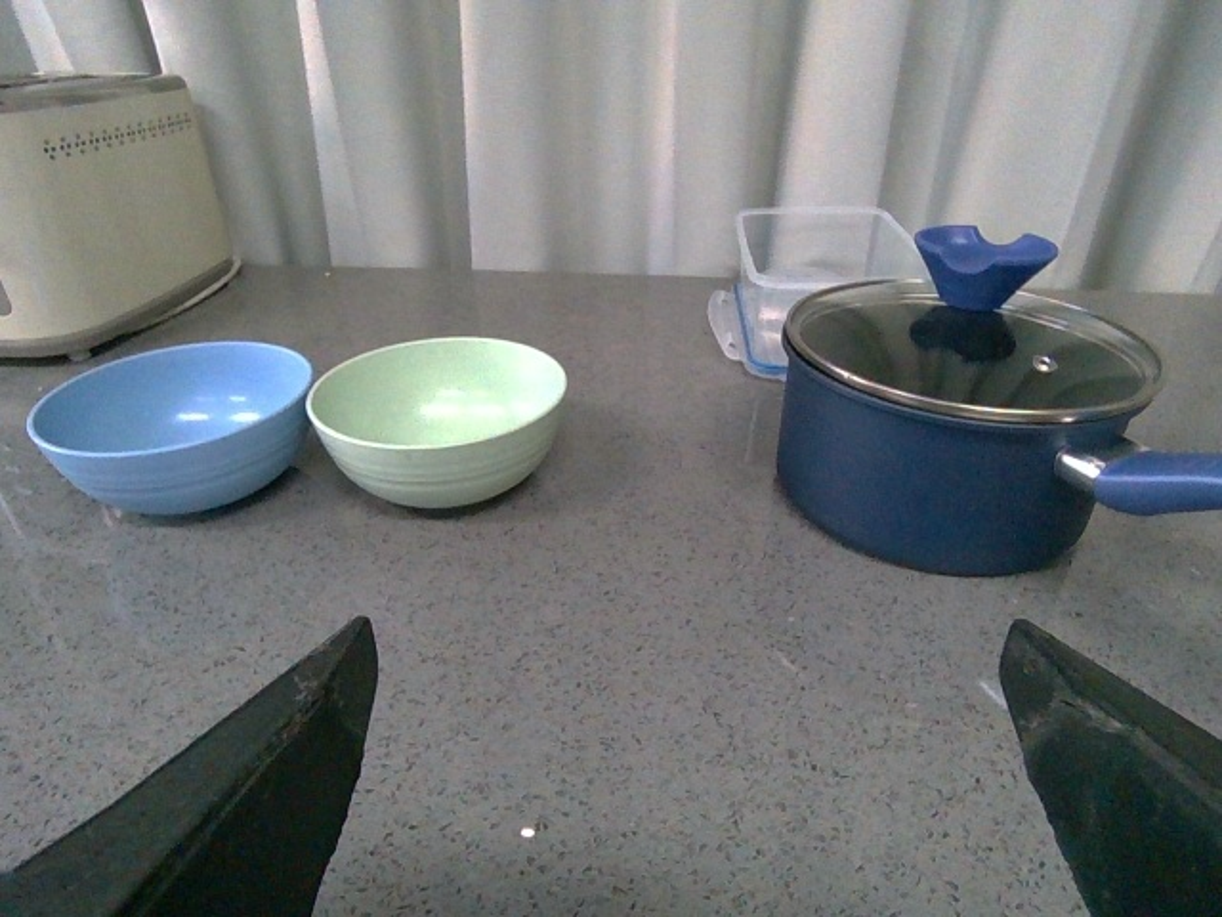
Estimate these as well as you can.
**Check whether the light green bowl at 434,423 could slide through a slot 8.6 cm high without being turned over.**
yes

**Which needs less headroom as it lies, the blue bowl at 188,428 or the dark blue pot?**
blue bowl

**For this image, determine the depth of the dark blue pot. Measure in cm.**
33.6

